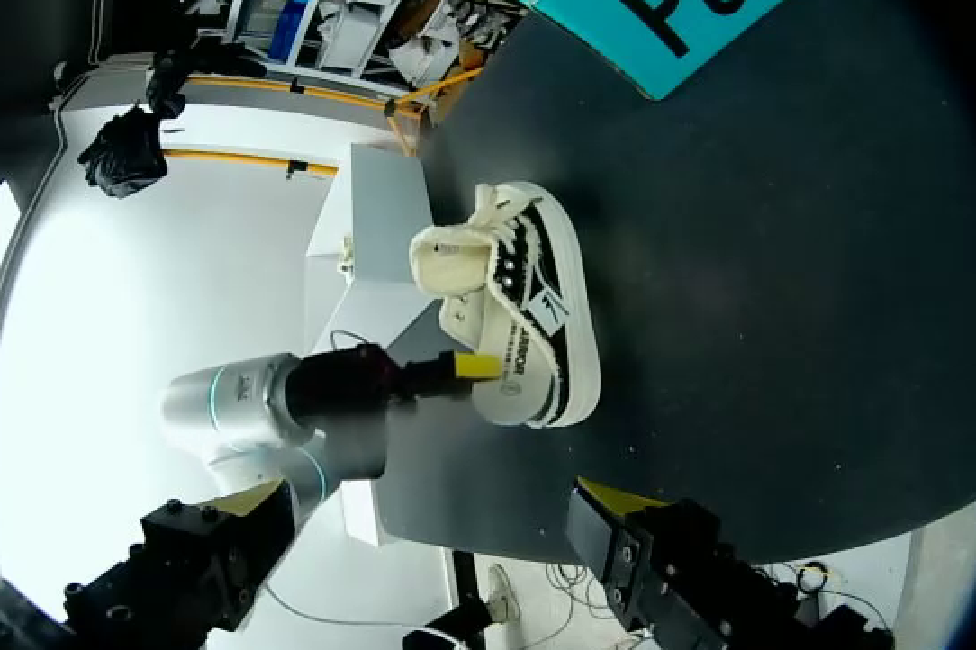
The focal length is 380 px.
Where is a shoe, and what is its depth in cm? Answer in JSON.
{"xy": [523, 312], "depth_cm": 29.7}
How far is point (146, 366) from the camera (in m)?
1.318
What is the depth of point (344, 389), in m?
0.316
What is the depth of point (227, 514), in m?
0.077
